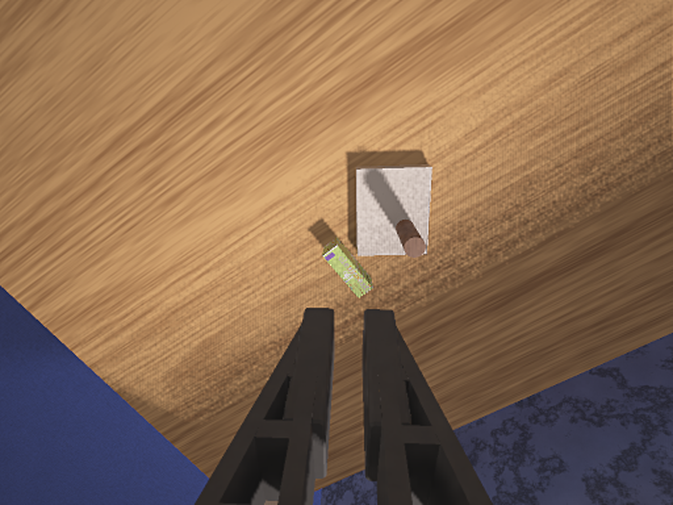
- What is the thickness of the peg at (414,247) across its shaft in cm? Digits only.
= 1.9
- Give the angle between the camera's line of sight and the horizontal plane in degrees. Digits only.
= 69
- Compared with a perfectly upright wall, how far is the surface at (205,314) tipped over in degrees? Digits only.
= 90
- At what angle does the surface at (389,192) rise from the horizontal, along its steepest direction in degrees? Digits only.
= 0
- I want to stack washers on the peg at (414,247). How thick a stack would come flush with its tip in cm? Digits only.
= 6.0
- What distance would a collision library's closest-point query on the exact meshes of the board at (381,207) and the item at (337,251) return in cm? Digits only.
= 0.7
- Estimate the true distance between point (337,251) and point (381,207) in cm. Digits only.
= 6.6
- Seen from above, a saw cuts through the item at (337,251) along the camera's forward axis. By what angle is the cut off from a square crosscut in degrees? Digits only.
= 52
